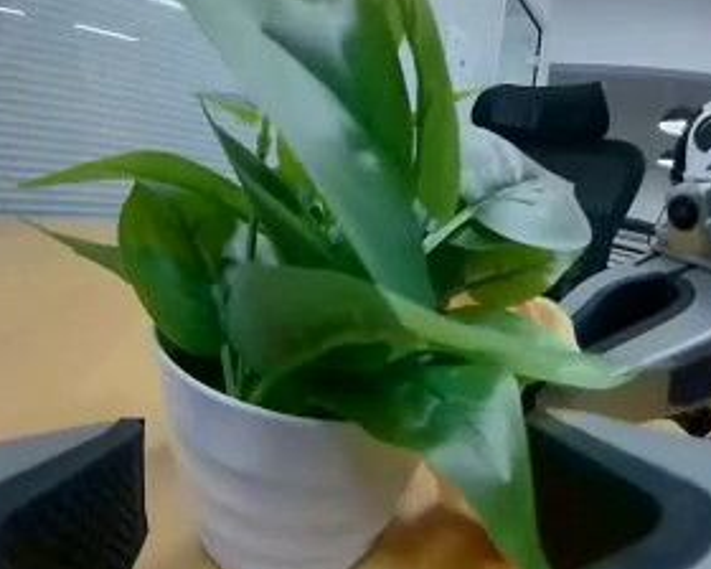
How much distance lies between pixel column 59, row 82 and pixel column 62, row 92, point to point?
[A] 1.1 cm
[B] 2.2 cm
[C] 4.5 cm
B
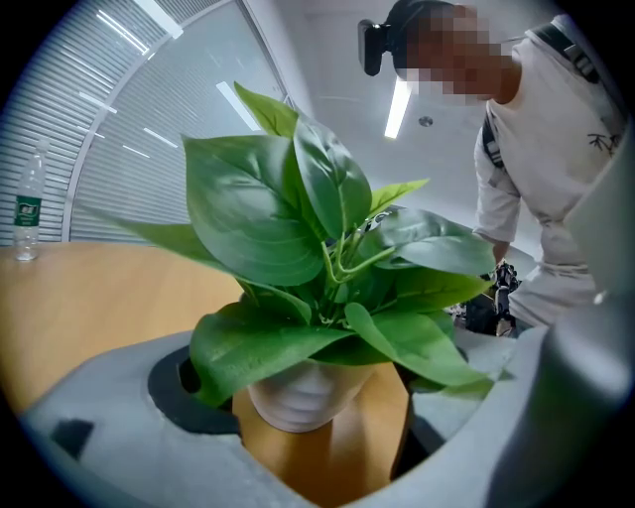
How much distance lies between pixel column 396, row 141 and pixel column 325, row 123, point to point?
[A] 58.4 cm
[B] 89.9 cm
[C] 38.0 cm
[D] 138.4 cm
D
